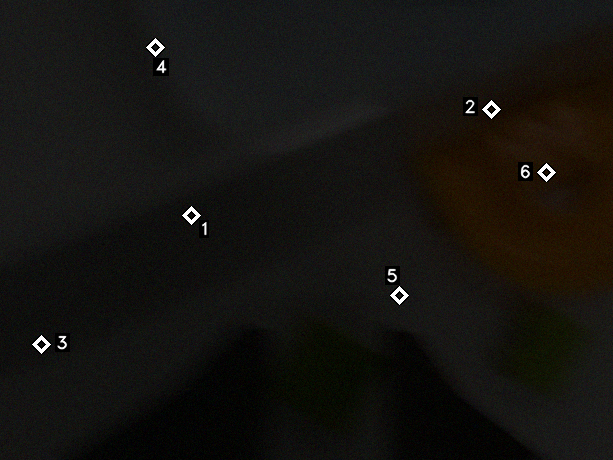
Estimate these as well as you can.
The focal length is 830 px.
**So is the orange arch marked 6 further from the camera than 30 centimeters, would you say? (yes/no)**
No.

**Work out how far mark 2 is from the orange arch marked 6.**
1.7 centimeters.

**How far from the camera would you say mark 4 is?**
15.0 centimeters.

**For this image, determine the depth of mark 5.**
16.5 centimeters.

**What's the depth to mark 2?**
16.1 centimeters.

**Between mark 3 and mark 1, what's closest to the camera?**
Mark 1.

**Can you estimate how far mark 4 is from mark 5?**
6.6 centimeters.

